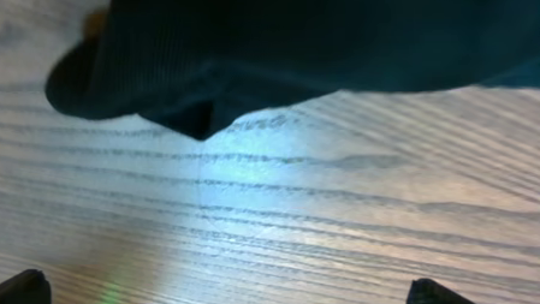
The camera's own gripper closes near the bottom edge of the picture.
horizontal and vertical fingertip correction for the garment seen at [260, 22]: 0.009 meters right / 0.057 meters up
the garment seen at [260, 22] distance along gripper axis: 0.047 meters
